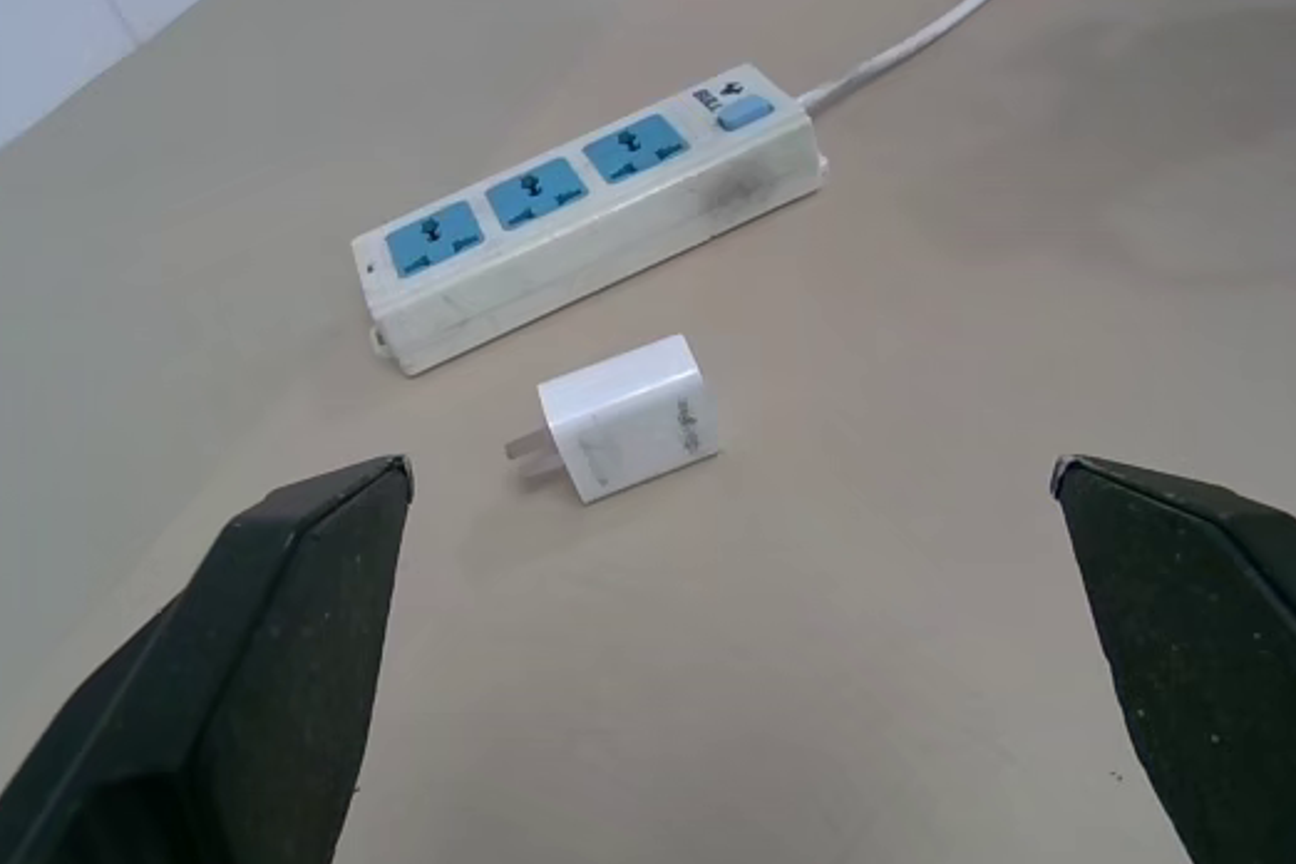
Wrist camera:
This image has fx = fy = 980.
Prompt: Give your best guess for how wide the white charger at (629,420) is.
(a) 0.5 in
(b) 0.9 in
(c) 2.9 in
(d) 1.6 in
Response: d

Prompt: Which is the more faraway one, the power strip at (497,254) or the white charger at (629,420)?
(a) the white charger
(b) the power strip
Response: b

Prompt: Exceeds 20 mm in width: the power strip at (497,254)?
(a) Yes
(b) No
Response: a

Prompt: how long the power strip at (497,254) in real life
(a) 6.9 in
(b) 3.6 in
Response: a

